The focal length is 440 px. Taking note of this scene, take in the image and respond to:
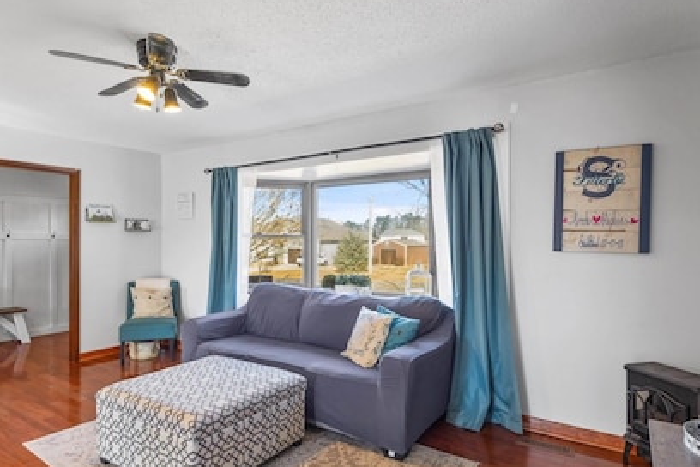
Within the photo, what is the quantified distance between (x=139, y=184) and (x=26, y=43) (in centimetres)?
288

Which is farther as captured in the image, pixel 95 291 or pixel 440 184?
pixel 95 291

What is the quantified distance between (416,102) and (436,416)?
7.65ft

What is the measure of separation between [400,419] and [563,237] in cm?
157

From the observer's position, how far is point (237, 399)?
7.50 feet

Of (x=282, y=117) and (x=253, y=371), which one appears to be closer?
(x=253, y=371)

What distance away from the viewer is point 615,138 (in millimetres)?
2836

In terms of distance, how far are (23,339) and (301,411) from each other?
14.6 feet

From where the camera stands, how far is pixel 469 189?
3231 mm

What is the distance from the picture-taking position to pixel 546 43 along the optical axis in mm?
2502

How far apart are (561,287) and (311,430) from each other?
1915 mm

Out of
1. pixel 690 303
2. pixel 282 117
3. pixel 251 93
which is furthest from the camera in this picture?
pixel 282 117

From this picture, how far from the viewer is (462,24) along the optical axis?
2.26 m

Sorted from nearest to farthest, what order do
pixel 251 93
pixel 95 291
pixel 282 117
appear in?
pixel 251 93, pixel 282 117, pixel 95 291

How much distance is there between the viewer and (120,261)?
4.83 meters

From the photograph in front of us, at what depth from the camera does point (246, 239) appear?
14.7ft

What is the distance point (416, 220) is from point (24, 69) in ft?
10.1

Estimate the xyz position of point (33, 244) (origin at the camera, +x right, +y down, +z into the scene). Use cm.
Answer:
(-423, 15, 549)

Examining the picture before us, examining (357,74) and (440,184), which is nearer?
(357,74)

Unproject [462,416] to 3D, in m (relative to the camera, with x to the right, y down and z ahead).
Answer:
(0.76, 1.26, 3.10)

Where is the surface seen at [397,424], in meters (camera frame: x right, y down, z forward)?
(0.26, 1.11, 2.57)

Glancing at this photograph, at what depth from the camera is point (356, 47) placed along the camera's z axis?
2483mm

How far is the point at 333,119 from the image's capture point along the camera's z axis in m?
3.95
